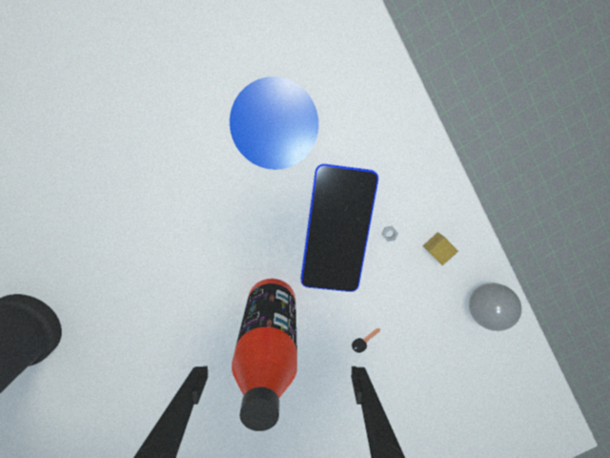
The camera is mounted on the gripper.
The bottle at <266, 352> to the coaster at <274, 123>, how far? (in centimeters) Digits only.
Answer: 23.3
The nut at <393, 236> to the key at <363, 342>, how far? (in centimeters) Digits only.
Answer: 14.6
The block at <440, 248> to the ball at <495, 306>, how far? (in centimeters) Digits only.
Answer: 8.8
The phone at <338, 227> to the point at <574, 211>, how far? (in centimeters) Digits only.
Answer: 111.7
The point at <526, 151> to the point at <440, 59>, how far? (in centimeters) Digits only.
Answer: 38.7
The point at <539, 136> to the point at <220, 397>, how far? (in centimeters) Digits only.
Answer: 114.3
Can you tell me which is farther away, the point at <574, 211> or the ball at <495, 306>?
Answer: point at <574, 211>
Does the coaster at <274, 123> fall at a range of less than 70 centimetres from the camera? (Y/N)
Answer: Y.
